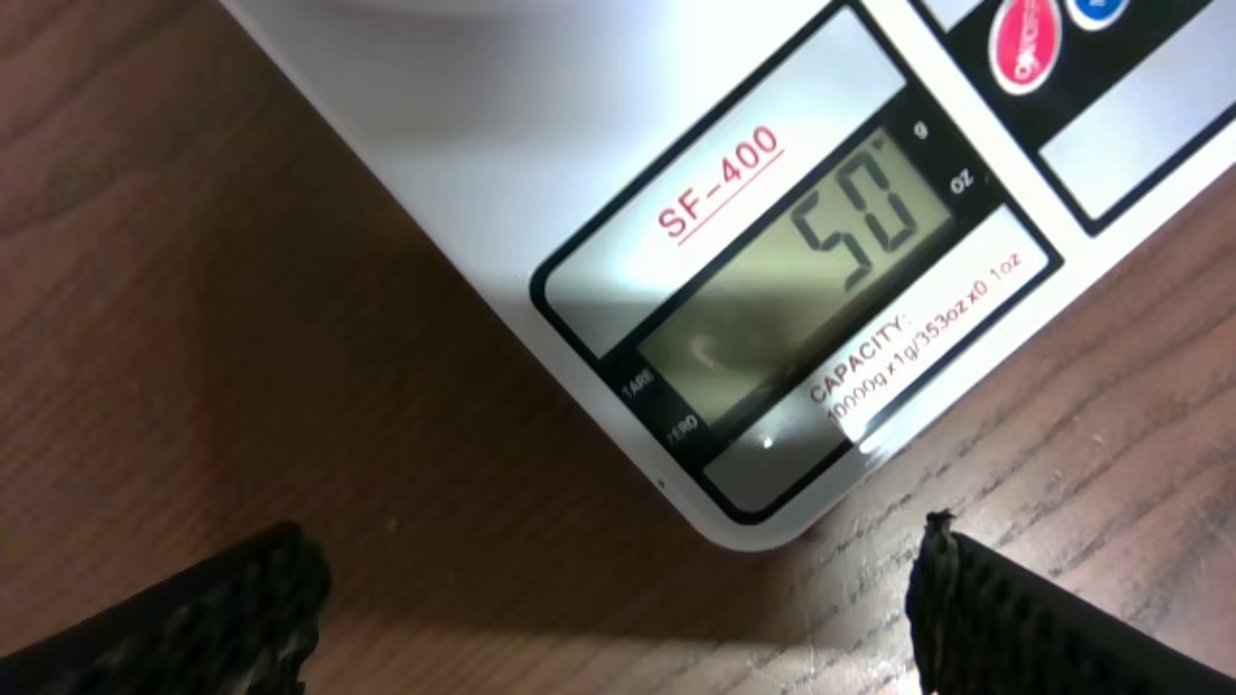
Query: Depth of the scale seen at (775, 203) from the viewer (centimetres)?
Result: ~9.9 cm.
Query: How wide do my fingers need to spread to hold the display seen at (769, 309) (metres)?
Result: ~0.020 m.
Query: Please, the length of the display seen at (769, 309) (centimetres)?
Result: ~5.2 cm.
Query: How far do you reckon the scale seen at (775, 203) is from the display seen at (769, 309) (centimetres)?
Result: ~1.7 cm.
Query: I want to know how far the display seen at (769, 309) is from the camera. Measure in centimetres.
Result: ~10.1 cm.
